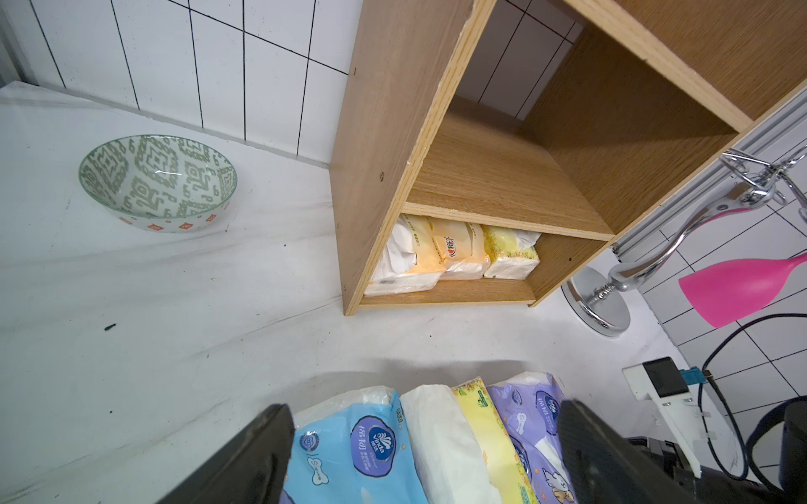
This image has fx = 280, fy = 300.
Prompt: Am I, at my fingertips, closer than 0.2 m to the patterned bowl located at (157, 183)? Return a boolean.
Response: False

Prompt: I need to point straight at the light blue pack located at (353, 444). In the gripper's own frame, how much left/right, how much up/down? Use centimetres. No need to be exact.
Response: Left by 5 cm, down by 14 cm.

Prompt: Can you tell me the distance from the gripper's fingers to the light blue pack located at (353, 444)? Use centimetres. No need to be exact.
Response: Approximately 16 cm.

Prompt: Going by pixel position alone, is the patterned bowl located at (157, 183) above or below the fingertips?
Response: Above.

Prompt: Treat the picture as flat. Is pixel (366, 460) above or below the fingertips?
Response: Below.

